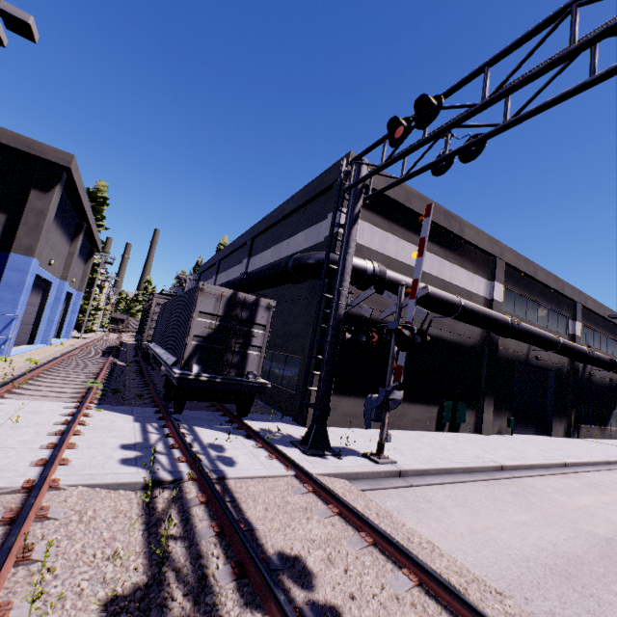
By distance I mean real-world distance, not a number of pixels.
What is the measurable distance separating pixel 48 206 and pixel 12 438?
48.6 feet

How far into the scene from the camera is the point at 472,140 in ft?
22.4

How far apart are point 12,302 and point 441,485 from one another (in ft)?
65.4

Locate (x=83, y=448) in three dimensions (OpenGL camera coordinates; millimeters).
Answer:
(-4398, -2741, -6027)

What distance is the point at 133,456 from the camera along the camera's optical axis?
608 cm

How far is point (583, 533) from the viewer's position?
6859 millimetres

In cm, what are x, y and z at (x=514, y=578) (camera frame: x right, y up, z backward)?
(317, -416, -475)

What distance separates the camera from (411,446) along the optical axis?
432 inches

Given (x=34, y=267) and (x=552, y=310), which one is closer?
(x=34, y=267)

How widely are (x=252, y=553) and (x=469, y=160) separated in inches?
342

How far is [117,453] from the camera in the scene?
20.0 feet

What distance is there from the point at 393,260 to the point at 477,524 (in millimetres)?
10053

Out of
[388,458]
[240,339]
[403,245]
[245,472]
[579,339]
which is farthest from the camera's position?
[579,339]

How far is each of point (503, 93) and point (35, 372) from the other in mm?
16427

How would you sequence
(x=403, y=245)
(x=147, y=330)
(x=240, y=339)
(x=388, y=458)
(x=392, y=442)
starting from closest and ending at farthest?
(x=388, y=458) → (x=240, y=339) → (x=392, y=442) → (x=403, y=245) → (x=147, y=330)

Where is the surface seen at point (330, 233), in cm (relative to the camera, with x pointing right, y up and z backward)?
(69, 238, -981)

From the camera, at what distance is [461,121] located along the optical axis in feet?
20.6

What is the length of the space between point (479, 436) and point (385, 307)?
29.3ft

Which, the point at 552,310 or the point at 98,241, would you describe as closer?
the point at 552,310

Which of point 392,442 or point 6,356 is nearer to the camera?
point 392,442

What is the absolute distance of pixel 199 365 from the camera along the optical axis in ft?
29.4

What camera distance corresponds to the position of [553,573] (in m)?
5.09

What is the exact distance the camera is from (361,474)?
7.52 meters
